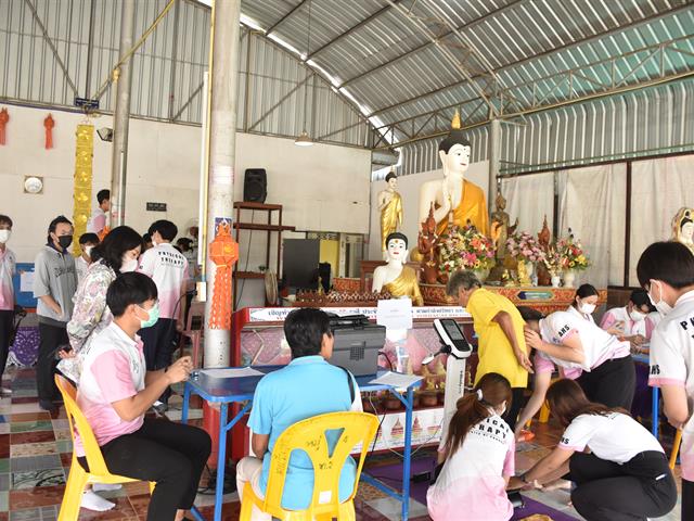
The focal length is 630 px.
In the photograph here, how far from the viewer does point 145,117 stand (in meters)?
12.1

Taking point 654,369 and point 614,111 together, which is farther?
point 614,111

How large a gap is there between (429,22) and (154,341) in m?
7.92

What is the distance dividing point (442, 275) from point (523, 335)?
2985mm

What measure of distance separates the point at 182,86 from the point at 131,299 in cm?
1087

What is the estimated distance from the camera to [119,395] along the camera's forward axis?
7.65 ft

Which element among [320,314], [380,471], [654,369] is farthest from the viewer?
[380,471]

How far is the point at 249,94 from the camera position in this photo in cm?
1311

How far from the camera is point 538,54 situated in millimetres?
10008

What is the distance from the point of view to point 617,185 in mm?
8938

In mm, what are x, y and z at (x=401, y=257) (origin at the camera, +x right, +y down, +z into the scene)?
(458, -23, 5312)

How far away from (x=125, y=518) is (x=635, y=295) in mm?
4149

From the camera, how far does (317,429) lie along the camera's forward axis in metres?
2.18

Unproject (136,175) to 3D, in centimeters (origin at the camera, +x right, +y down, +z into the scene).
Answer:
(-396, -160, 1191)

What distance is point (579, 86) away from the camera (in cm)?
1020

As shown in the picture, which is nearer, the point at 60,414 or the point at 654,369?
the point at 654,369

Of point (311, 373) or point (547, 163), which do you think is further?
point (547, 163)

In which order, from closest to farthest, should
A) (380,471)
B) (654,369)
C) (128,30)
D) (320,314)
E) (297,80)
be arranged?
(654,369) < (320,314) < (380,471) < (128,30) < (297,80)

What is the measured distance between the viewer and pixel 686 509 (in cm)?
208

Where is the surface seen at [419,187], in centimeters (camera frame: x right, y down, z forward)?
(151, -154, 1333)

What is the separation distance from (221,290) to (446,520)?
5.80ft

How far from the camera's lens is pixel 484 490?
8.35ft

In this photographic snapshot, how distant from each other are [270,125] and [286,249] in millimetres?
2862
